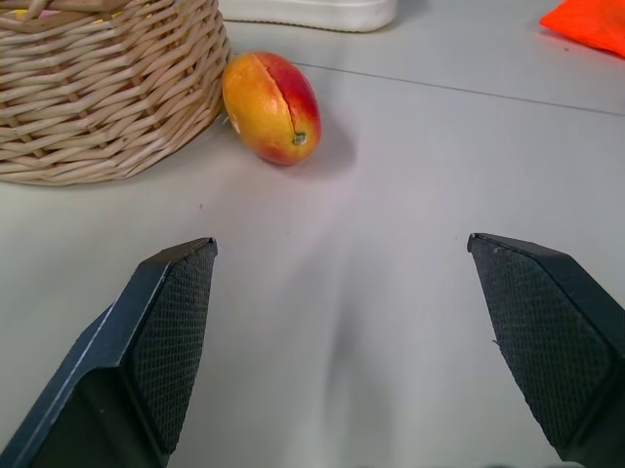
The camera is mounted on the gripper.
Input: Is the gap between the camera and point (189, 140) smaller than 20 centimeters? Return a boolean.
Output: False
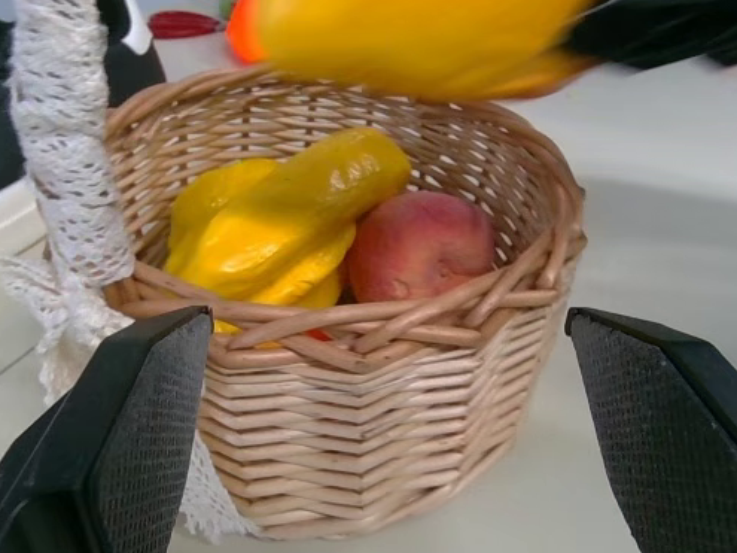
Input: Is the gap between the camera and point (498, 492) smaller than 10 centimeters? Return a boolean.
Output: False
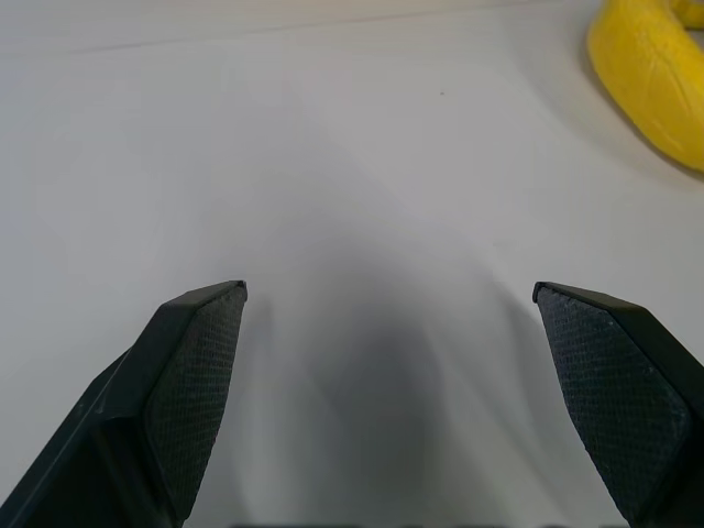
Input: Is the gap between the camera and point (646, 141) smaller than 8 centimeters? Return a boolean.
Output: False
